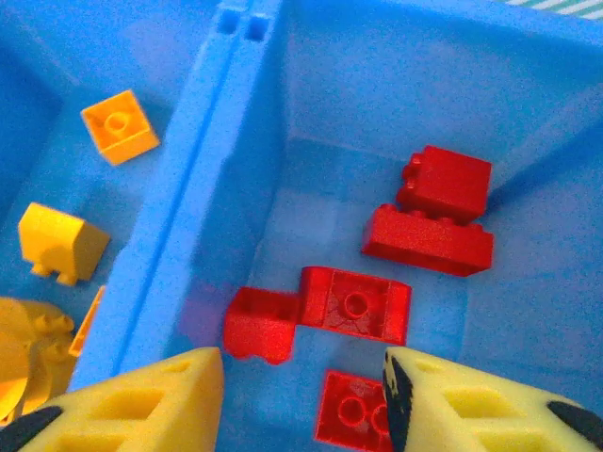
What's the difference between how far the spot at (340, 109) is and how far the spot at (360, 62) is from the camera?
3.4 cm
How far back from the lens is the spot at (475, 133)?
19.9 cm
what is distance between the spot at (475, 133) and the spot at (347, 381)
14.8 cm
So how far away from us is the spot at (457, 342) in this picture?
20.4 cm
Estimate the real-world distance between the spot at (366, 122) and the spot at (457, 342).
13.4 cm
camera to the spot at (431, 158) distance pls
20.4 cm
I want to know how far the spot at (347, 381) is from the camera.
18.7 cm
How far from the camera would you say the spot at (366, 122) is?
21.3 cm
